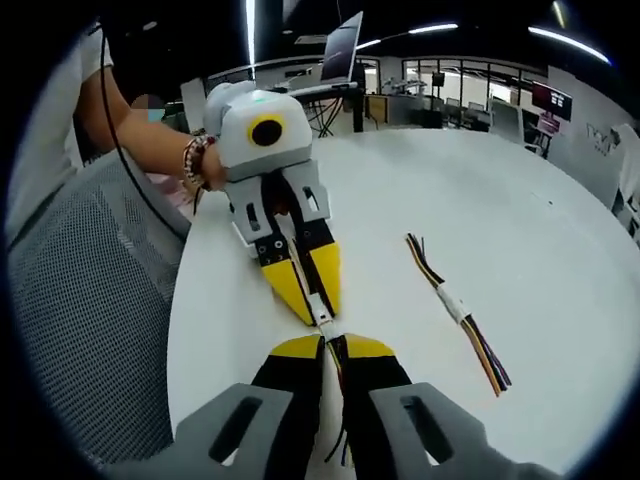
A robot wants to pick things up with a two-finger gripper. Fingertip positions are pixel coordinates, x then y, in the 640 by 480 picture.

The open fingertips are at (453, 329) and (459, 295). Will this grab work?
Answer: No

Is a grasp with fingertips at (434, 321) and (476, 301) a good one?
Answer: Yes

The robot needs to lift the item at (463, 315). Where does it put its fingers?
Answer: [[441, 321], [470, 303]]

